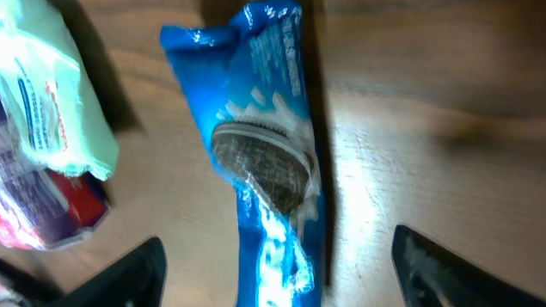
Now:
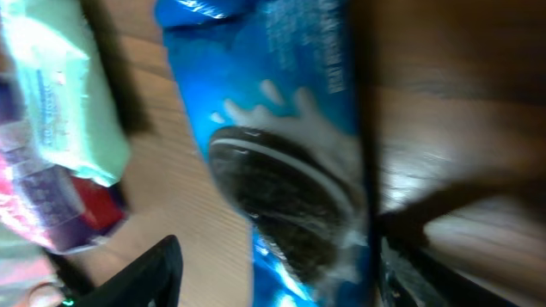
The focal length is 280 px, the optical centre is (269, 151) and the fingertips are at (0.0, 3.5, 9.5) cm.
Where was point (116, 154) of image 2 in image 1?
[111, 149]
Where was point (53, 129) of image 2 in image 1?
[43, 134]
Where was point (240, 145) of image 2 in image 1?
[237, 133]
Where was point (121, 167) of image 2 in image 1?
[115, 162]
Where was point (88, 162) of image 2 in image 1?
[85, 158]
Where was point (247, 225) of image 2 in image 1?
[234, 194]
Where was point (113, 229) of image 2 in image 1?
[98, 221]
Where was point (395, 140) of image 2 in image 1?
[335, 124]
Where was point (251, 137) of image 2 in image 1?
[244, 127]
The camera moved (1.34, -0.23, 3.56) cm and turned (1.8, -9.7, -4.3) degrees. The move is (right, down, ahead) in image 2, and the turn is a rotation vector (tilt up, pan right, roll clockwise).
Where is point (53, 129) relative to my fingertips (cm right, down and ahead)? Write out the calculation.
Match in image 1: (43, 134)
Lens distortion: small
Corrected for the turn = (43, 134) rotated by (-1.8, 9.7, 4.3) degrees = (114, 131)
Parallax in x = 114 - 53 = 61 px
Pixels from centre = 114 - 269 = -155 px
Depth = (focal length × move right - pixels from centre × move ahead) / parallax = (280 × 1.34 - (-155) × 3.56) / 61 = (375.2 - (-551.8)) / 61 = 927 / 61 = 15.2 cm
Right of the camera ≈ -11.9 cm
Down from the camera ≈ -1.2 cm
Offset = (right, down, depth) - fingertips = (-11.9, -1.2, 15.2) - (0.0, 3.5, 9.5) = (-11.9, -4.7, 5.7) cm
Would closing now pinch that exact spot? no
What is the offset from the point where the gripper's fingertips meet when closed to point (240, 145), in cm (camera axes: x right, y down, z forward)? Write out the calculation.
Match in image 1: (237, 133)
Lens distortion: small
Corrected for the turn = (237, 133) rotated by (-1.8, 9.7, 4.3) degrees = (286, 141)
Parallax in x = 286 - 240 = 46 px
Pixels from centre = 286 - 269 = 17 px
Depth = (focal length × move right - pixels from centre × move ahead) / parallax = (280 × 1.34 - 17 × 3.56) / 46 = (375.2 - 60.52) / 46 = 314.68 / 46 = 6.8 cm
Right of the camera = (x - centre x) × depth / focal length = (240 - 269) × 6.8 / 280 = -0.7 cm
Down from the camera = (y - centre y) × depth / focal length = (145 - 151) × 6.8 / 280 = -0.1 cm
Offset = (right, down, depth) - fingertips = (-0.7, -0.1, 6.8) - (0.0, 3.5, 9.5) = (-0.7, -3.6, -2.7) cm
Would closing now pinch that exact spot? no
